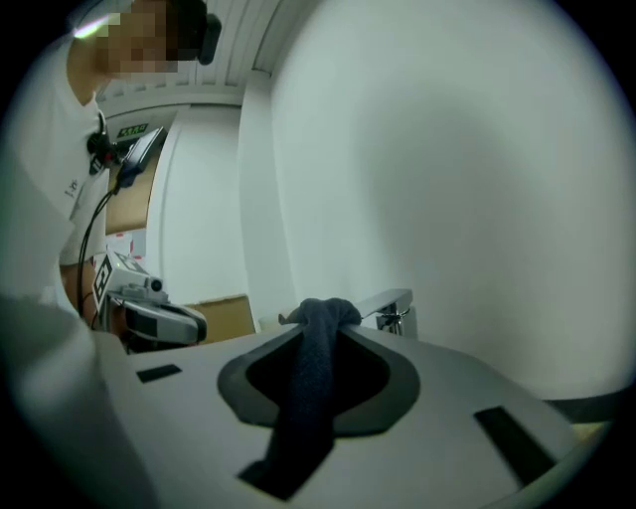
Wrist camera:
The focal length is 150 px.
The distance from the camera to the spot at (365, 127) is 25.3 cm.
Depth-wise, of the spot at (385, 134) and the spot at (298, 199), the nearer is the spot at (385, 134).
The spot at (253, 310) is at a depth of 58.4 cm.
